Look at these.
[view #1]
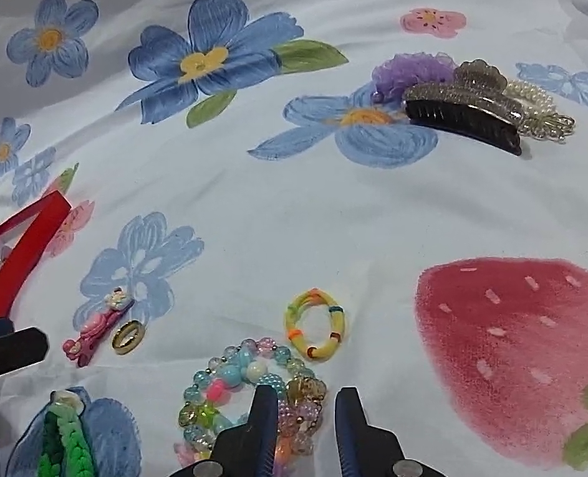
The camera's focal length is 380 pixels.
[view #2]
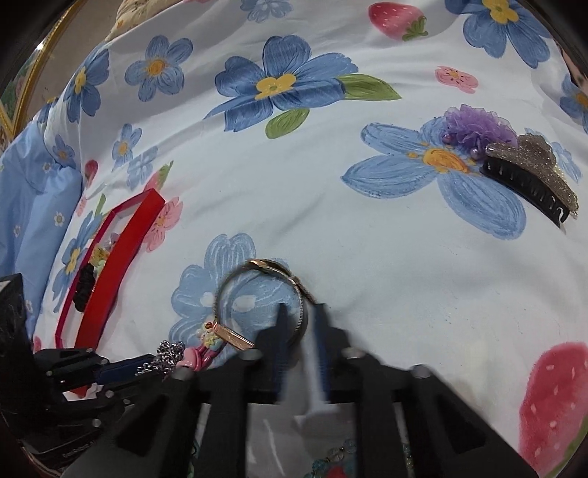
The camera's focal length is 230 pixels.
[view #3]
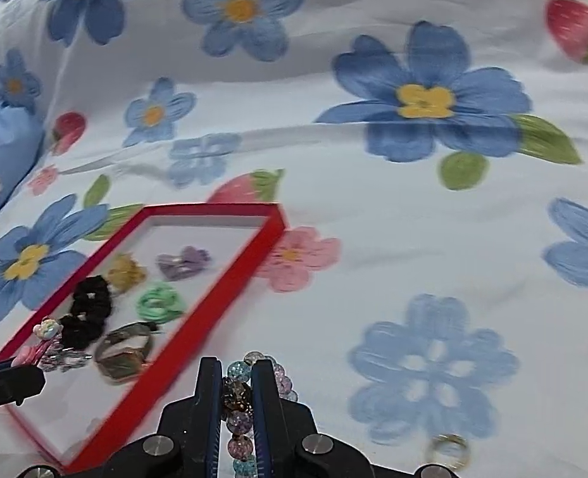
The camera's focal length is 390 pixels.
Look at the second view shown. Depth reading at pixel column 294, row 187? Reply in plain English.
Estimated at 17.7 cm.
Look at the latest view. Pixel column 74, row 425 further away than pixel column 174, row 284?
no
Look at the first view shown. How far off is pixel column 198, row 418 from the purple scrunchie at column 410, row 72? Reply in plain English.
About 28.2 cm, straight-line.
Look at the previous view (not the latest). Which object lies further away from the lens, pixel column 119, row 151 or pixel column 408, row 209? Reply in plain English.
Pixel column 119, row 151 is further away.
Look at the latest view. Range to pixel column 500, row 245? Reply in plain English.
I'd estimate 28.4 cm.
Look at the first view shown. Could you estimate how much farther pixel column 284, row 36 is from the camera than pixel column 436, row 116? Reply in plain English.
Pixel column 284, row 36 is 22.1 cm farther back.
